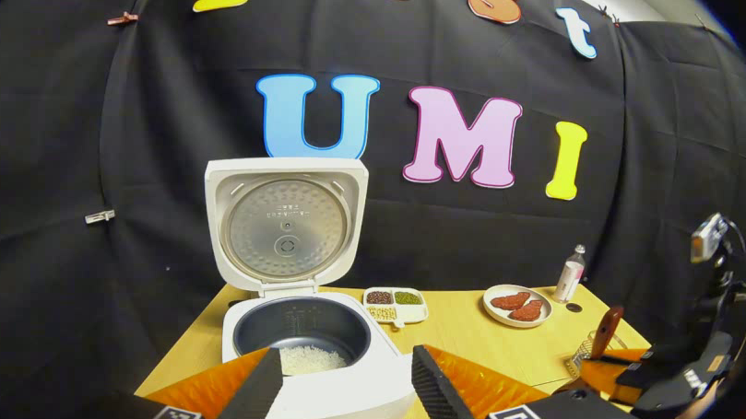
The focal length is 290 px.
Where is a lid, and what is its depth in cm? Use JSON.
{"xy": [285, 201], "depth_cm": 42.9}
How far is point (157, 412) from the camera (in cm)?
6.1
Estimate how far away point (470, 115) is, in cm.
72.8
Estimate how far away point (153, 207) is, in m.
0.774
